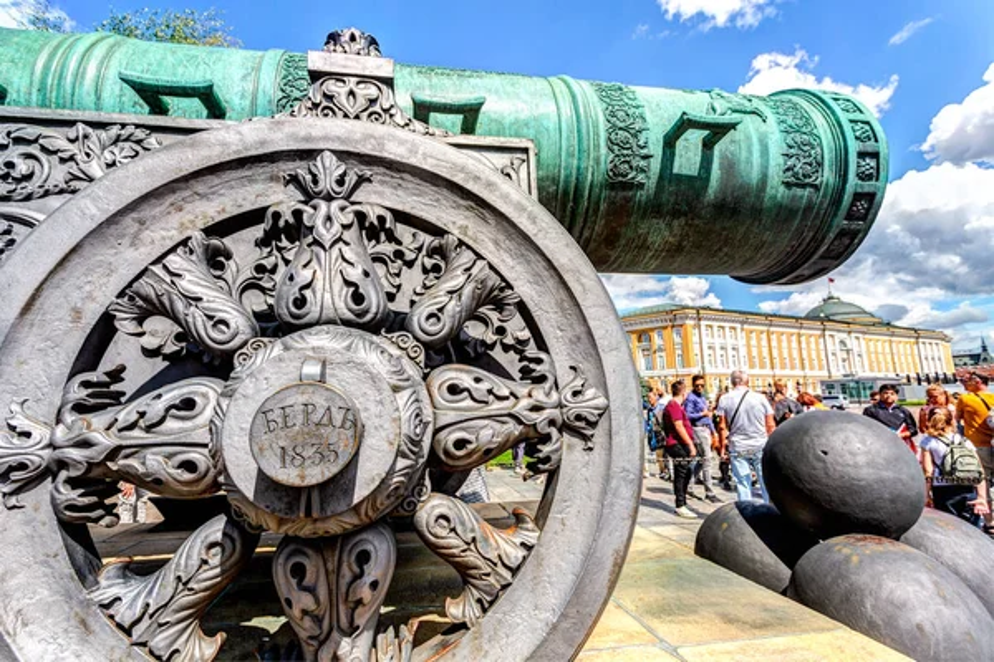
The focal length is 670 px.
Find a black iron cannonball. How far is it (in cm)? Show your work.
Pixel: (844, 475)
Endpoints: (764, 450), (923, 502)
Span in pixels = √((923 − 764)² + (502 − 450)²) = 167 px
Actual span ≈ 82.9 cm
Distance = focal length × actual span ÷ span in pixels = 670 × 82.9 ÷ 167 = 332.6 cm
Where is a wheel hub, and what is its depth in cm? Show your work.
Pixel: (322, 431)
Endpoints: (227, 492), (418, 368)
Span in pixels = √((418 − 227)² + (492 − 368)²) = 228 px
Actual span ≈ 66.4 cm
Distance = focal length × actual span ÷ span in pixels = 670 × 66.4 ÷ 228 = 195.1 cm
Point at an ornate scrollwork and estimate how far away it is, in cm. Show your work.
Pixel: (507, 416)
Endpoints: (436, 416), (603, 412)
Span in pixels = √((603 − 436)² + (416 − 412)²) = 167 px
Actual span ≈ 54.6 cm
Distance = focal length × actual span ÷ span in pixels = 670 × 54.6 ÷ 167 = 219.1 cm
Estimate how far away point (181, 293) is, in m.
2.150
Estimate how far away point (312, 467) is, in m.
1.860
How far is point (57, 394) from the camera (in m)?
2.056
